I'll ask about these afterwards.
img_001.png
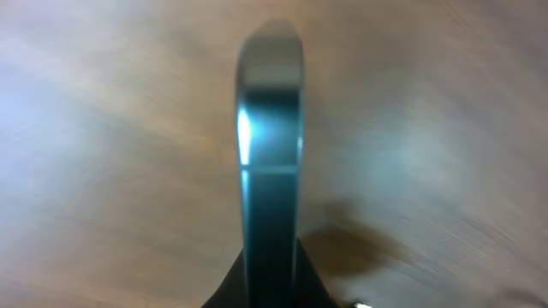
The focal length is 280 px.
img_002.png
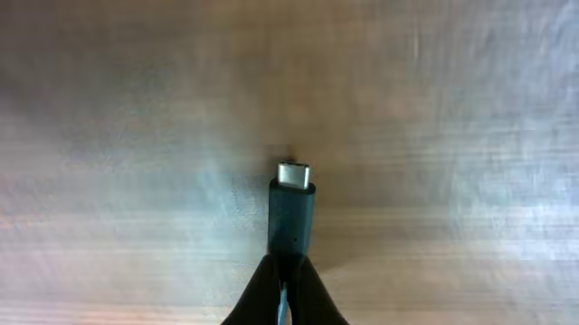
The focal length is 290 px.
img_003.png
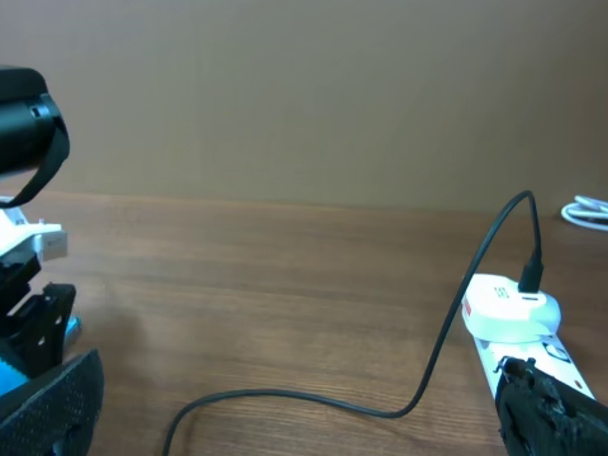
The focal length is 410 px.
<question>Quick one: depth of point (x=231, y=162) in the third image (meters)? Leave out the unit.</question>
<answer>0.631</answer>
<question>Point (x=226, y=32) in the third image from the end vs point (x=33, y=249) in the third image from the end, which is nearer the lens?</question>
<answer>point (x=226, y=32) in the third image from the end</answer>
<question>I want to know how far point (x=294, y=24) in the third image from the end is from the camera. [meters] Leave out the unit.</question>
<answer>0.144</answer>
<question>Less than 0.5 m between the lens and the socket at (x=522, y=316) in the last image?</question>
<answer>yep</answer>
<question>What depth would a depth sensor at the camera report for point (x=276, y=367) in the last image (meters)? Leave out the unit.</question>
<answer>0.339</answer>
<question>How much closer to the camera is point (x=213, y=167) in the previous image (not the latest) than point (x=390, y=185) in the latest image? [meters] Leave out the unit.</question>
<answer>0.542</answer>
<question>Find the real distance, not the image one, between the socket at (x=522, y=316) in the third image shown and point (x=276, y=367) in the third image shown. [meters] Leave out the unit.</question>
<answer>0.200</answer>
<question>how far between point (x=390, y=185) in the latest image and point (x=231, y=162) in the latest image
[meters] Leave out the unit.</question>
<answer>0.246</answer>
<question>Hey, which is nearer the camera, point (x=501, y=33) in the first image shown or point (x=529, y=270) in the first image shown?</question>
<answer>point (x=501, y=33) in the first image shown</answer>
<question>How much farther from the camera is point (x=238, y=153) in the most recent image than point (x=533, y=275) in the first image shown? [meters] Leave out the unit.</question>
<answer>0.317</answer>
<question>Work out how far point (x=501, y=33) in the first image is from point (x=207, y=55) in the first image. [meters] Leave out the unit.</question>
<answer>0.176</answer>
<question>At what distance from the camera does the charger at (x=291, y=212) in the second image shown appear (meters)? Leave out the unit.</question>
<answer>0.082</answer>
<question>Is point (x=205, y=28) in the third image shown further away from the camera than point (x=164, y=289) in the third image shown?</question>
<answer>yep</answer>
